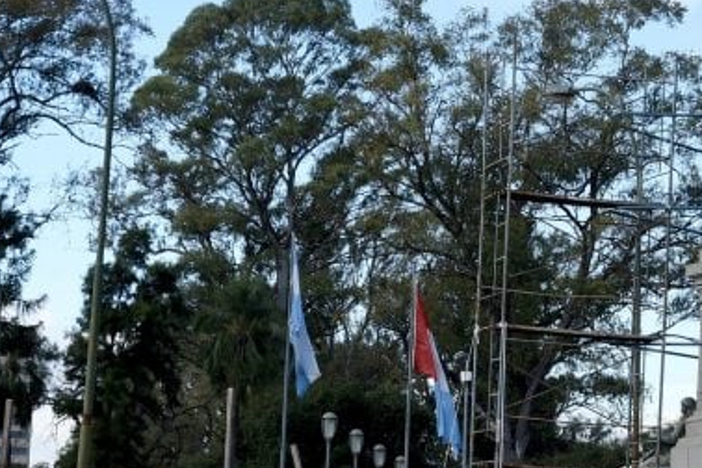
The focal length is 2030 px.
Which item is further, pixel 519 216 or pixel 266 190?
pixel 266 190

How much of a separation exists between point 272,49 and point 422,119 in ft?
30.1

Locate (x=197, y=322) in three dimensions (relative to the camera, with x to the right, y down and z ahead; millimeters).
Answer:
(-4391, 2534, 58438)

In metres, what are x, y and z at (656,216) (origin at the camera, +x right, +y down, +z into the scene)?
(7.45, -0.43, 49.21)

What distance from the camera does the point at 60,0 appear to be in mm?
59275

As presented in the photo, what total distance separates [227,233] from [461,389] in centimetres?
1070

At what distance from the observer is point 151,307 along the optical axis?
188 ft

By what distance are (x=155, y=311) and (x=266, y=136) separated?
22.0ft

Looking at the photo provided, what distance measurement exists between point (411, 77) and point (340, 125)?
223 inches

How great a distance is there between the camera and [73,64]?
5994cm

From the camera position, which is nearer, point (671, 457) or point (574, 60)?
point (671, 457)

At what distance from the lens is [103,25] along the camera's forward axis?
6002 centimetres

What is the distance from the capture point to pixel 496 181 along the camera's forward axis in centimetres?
5380

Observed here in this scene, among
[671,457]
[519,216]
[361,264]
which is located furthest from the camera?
[361,264]

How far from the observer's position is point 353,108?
2258 inches

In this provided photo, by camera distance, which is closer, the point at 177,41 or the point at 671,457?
the point at 671,457

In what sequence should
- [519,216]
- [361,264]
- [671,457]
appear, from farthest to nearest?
[361,264]
[519,216]
[671,457]

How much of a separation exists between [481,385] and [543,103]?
7.83m

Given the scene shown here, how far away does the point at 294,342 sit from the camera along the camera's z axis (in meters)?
36.2

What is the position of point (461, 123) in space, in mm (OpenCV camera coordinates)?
(2992, -2993, 54916)

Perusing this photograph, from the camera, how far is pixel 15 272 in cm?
5940

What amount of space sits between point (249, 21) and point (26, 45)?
754cm

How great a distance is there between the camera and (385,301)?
181ft
